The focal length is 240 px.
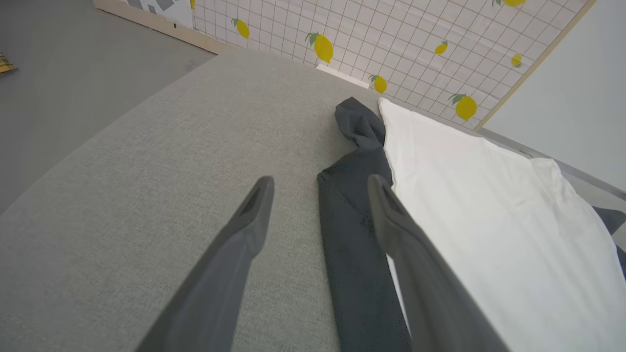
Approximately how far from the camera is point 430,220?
286mm

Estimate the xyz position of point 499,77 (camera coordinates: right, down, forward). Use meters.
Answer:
(0.658, -0.313, 0.814)

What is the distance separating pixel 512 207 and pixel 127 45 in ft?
4.711

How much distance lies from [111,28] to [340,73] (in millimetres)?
1097

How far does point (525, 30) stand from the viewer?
2.321ft

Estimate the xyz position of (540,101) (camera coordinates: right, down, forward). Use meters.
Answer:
(0.961, -0.272, 0.964)

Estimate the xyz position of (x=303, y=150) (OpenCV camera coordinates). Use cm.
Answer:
(-1.0, -2.2, 32.1)

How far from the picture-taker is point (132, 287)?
19.7cm

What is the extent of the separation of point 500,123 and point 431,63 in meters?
0.524

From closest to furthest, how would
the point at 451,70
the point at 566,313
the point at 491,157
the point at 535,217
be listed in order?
the point at 566,313, the point at 535,217, the point at 491,157, the point at 451,70

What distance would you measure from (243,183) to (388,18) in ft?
2.688

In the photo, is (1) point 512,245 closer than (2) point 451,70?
Yes

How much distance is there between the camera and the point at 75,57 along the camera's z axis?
0.918 meters

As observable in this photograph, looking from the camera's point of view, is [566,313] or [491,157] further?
[491,157]

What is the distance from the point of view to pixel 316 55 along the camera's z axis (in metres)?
0.965

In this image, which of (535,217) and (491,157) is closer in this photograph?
(535,217)

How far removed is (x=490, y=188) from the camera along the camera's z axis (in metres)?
0.355

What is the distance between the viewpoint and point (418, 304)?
0.258ft

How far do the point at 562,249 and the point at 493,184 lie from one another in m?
0.120

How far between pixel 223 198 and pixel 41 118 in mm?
921

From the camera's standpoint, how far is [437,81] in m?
0.890

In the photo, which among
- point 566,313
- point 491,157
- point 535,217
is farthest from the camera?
point 491,157

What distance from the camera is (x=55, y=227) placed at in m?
0.208
